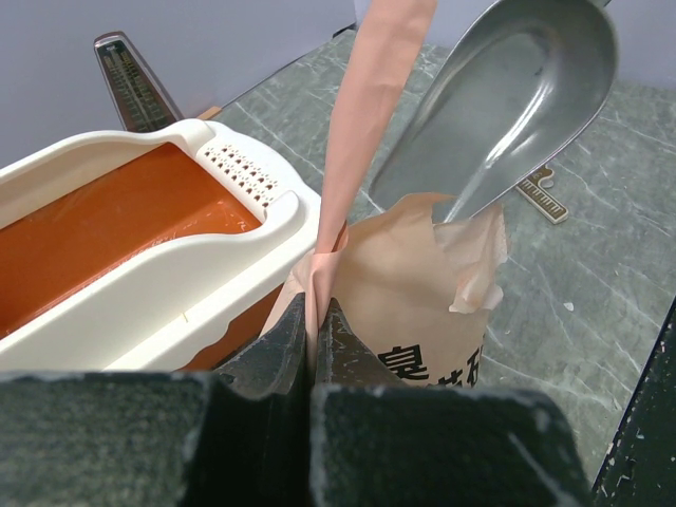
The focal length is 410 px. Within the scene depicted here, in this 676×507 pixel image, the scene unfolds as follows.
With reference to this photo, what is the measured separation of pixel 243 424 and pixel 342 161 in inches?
2.93

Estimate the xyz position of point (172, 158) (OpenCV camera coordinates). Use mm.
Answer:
(-199, -118, 499)

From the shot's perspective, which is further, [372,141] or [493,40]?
[493,40]

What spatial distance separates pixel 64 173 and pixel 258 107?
0.38 m

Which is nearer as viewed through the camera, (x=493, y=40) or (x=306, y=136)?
(x=493, y=40)

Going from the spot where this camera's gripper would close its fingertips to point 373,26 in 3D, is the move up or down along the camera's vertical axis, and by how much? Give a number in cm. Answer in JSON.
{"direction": "up", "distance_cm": 7.0}

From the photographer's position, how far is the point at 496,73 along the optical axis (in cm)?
21.9

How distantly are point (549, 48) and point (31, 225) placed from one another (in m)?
0.51

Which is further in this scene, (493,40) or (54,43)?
(54,43)

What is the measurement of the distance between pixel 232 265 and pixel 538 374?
10.97 inches

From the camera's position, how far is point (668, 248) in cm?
42.0

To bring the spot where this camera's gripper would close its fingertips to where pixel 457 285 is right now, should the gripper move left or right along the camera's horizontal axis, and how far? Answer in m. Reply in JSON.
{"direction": "right", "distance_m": 0.057}

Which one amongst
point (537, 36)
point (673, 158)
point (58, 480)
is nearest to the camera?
point (58, 480)

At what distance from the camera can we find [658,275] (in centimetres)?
40.3

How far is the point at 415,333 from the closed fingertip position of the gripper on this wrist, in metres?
0.04

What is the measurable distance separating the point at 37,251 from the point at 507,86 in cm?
50.2

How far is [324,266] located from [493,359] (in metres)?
0.31

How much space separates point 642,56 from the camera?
615mm

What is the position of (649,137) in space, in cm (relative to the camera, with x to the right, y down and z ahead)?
(40.4, -15.3, 52.9)

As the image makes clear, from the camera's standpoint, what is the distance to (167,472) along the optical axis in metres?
0.03

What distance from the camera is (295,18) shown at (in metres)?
0.81

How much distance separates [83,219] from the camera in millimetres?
477

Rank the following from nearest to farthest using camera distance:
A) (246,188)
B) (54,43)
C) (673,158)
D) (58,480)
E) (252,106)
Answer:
(58,480) < (246,188) < (673,158) < (54,43) < (252,106)

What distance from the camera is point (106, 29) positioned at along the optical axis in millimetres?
582

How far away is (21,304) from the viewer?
0.48 m

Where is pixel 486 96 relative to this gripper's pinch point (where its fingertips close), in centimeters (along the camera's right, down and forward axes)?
(8.7, -10.4, 7.2)

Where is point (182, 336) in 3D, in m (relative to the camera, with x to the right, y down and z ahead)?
(-0.116, 0.060, 0.309)
